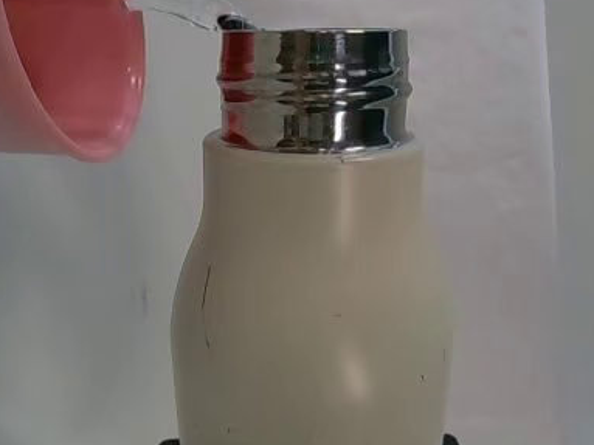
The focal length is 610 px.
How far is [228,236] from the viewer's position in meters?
0.12

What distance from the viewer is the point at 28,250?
0.25 m

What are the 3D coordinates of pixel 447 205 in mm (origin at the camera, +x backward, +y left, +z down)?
(-577, -140, -15)

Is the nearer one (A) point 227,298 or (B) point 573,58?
(A) point 227,298

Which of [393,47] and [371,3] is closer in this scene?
[393,47]

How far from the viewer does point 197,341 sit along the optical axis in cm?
12.8

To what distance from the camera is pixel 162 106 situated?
41.9 centimetres

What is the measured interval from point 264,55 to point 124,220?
251mm

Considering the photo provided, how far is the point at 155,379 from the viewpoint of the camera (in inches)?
15.14

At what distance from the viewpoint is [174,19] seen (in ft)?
1.49

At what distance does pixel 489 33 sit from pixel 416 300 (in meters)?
0.54

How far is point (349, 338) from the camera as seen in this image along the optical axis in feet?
0.39

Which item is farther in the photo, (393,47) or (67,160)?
(67,160)

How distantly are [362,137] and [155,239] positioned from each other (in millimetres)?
299

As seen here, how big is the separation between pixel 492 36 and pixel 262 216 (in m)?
0.56

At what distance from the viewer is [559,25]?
76.9 centimetres

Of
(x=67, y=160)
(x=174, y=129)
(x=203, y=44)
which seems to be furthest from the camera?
(x=203, y=44)

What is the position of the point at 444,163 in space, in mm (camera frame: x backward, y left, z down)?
(-586, -139, -55)

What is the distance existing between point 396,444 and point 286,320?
3.9 centimetres

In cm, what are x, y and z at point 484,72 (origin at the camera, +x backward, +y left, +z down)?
(-59.9, -18.0, -14.4)

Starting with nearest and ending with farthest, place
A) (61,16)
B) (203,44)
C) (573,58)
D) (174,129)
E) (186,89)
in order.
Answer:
(61,16)
(174,129)
(186,89)
(203,44)
(573,58)

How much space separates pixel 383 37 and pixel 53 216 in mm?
203

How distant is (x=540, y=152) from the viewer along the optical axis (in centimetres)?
58.2
